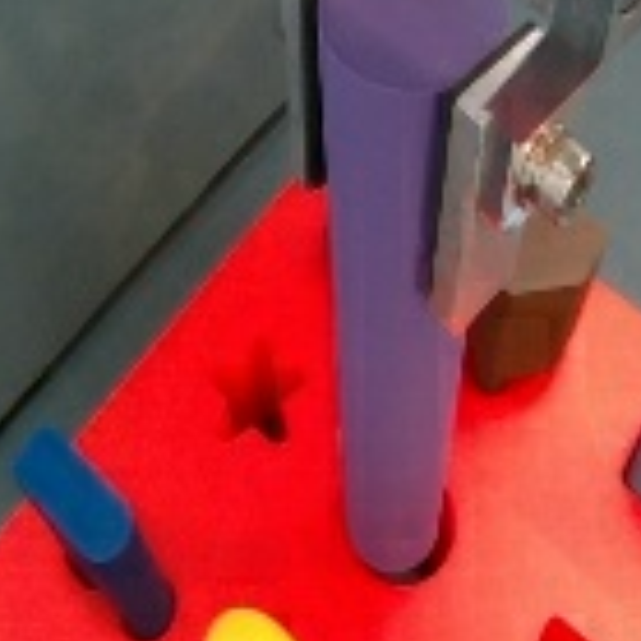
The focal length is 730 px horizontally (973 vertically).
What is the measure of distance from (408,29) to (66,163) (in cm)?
24.9

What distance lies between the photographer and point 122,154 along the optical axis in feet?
1.150

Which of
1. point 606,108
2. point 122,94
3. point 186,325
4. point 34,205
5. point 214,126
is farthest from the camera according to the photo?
point 606,108

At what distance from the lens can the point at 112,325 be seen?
0.346 meters

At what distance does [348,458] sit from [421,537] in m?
0.034

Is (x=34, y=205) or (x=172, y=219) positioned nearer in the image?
(x=34, y=205)

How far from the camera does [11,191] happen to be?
0.323m

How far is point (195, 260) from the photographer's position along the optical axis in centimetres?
36.2

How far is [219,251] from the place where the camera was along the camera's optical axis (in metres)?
0.364

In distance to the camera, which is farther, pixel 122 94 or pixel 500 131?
pixel 122 94

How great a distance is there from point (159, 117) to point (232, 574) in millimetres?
189

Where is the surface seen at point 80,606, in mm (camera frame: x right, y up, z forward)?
(-79, -71, 238)

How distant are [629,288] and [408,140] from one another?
0.265 m

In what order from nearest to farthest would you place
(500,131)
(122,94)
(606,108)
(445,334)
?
1. (500,131)
2. (445,334)
3. (122,94)
4. (606,108)

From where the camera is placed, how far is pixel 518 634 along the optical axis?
22.9 centimetres

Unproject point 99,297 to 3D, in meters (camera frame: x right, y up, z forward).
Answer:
(-0.104, 0.008, 0.344)

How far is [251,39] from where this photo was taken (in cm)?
38.9

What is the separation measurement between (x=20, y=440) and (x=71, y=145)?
0.337 feet

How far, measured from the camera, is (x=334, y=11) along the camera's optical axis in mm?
127

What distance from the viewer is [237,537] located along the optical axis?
0.247m

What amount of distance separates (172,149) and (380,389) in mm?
227

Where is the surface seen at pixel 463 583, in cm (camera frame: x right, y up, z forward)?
(4.8, -6.6, 23.7)
